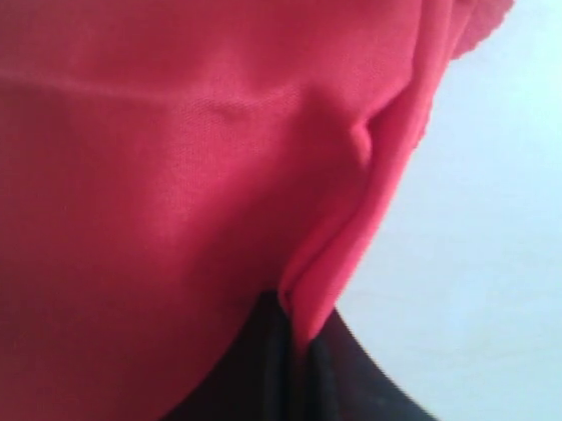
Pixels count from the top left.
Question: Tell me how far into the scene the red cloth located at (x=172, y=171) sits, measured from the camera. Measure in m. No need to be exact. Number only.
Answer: 0.11

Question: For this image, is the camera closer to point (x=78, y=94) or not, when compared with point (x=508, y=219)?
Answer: yes

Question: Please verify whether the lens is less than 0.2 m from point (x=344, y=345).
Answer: yes

